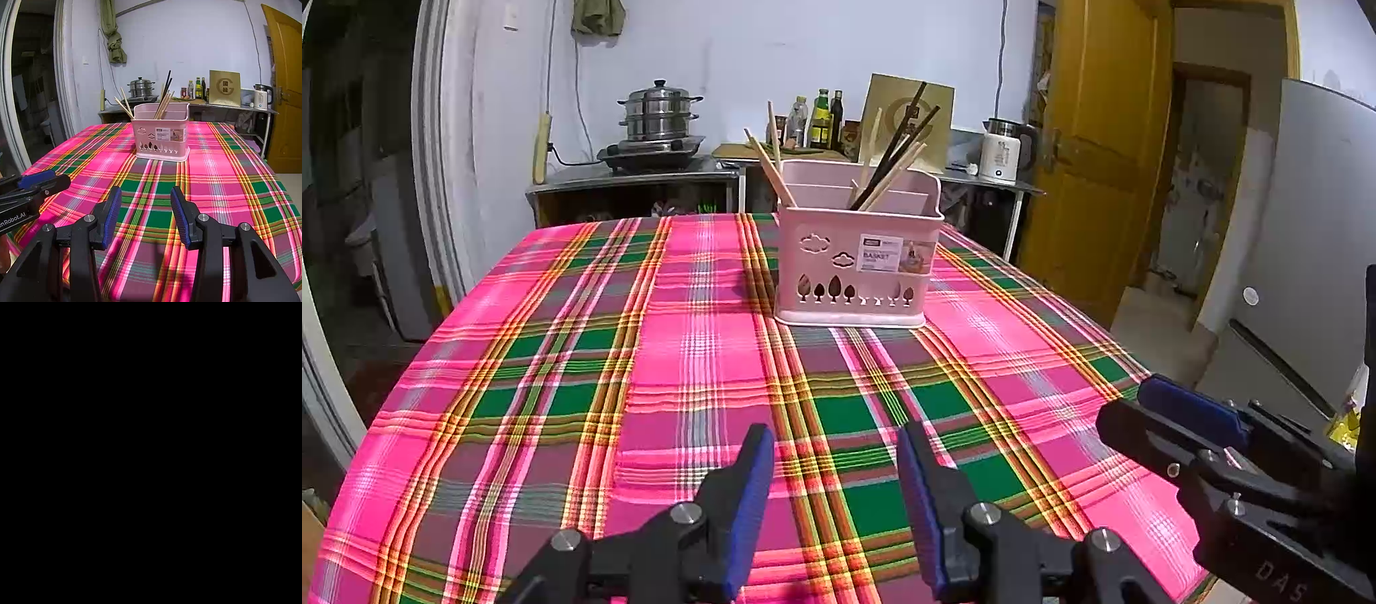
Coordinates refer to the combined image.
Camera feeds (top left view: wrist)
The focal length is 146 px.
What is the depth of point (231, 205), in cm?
21.5
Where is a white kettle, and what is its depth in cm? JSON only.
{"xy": [261, 97], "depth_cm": 90.4}
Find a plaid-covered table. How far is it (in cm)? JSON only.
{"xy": [228, 184], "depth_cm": 26.5}
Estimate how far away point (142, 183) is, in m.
0.307
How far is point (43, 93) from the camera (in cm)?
232.9
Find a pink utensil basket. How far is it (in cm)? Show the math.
Location: (162, 141)
Edges: (133, 132), (187, 131)
Size in the image = √((187 - 133)² + (132 - 131)²) = 54 px
True size ≈ 14.3 cm
Distance from the camera = focal length × true size / size in the image = 146 × 14.3 / 54 = 38.7 cm
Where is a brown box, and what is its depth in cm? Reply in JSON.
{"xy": [225, 88], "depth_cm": 101.8}
